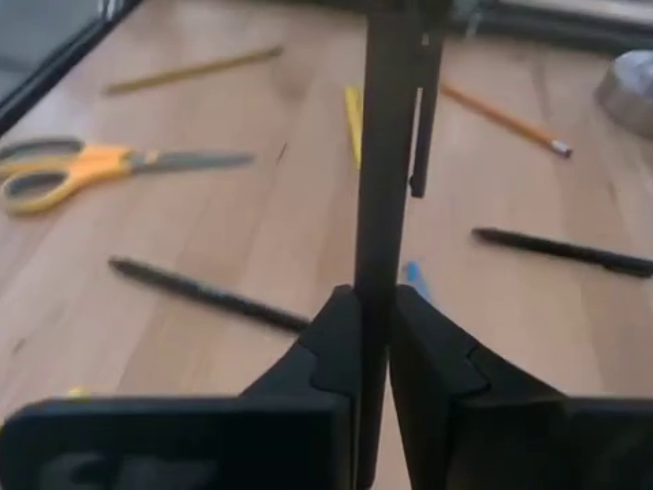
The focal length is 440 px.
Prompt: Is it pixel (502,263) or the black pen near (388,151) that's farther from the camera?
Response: Pixel (502,263).

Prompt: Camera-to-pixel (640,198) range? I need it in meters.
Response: 0.377 m.

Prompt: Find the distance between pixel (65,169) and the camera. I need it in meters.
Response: 0.325 m.

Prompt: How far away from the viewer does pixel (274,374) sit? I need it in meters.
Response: 0.065 m.

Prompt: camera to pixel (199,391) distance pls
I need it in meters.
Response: 0.228 m.

